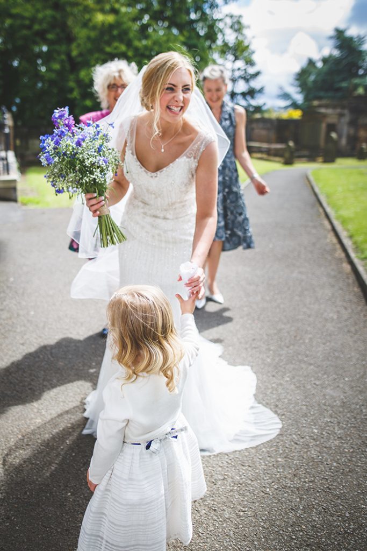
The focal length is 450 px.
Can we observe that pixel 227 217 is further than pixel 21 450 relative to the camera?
Yes

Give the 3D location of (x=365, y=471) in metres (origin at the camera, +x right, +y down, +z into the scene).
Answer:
(1.17, 1.26, 2.86)

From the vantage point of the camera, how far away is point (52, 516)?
2482 millimetres

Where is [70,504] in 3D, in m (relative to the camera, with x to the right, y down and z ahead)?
(-0.65, 1.32, 2.57)

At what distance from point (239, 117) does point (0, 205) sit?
7.51 meters

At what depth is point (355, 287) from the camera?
6297mm

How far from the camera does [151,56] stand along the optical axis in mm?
22625

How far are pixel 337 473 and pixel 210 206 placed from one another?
1904mm

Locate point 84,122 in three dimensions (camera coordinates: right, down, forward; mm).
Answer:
(-756, -1163, 3389)

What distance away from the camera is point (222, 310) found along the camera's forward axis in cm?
541

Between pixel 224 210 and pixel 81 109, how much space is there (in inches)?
844

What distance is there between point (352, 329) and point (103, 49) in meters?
22.2

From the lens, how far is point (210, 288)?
570 cm

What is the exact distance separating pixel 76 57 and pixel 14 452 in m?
25.1

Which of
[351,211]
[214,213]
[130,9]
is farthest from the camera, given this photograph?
[130,9]

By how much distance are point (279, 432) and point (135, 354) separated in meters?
1.74

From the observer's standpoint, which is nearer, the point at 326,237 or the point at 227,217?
the point at 227,217

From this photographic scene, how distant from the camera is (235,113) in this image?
16.9 ft

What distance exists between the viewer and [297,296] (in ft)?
19.5

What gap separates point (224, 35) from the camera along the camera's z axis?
27.7 metres

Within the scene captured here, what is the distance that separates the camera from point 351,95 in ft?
124

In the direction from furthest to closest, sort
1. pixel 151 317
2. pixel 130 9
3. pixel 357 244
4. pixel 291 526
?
pixel 130 9 > pixel 357 244 > pixel 291 526 > pixel 151 317
